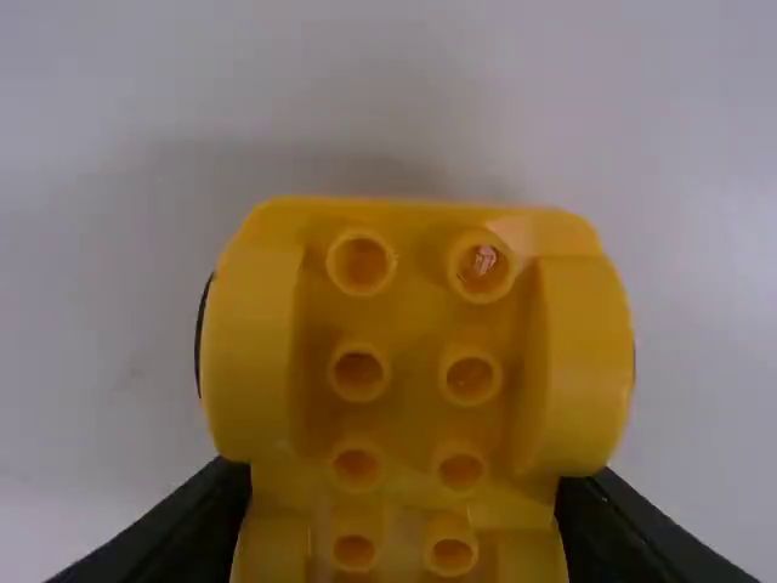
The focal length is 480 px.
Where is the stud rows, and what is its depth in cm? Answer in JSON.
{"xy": [358, 375], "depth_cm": 6.7}
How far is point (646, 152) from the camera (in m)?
0.092
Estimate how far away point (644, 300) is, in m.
0.102
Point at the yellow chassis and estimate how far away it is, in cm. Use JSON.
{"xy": [415, 318], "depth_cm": 6.6}
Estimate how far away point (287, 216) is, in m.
0.065
